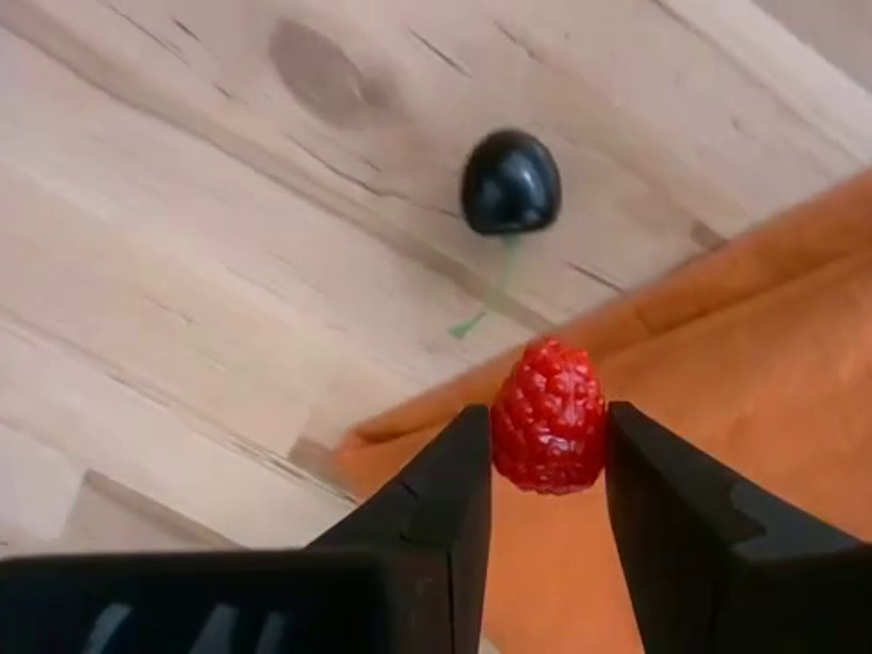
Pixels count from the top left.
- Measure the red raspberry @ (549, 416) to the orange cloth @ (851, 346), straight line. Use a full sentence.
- Taking depth into account, the red raspberry and the orange cloth are 10 cm apart.
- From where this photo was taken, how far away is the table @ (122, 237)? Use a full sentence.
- The range from the camera to the table is 16 cm.
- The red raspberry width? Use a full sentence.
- The width of the red raspberry is 2 cm.
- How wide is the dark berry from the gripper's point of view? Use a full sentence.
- The width across the dark berry works out to 2 cm.
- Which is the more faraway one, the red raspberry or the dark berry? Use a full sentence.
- Between the red raspberry and the dark berry, the object deeper in the scene is the dark berry.
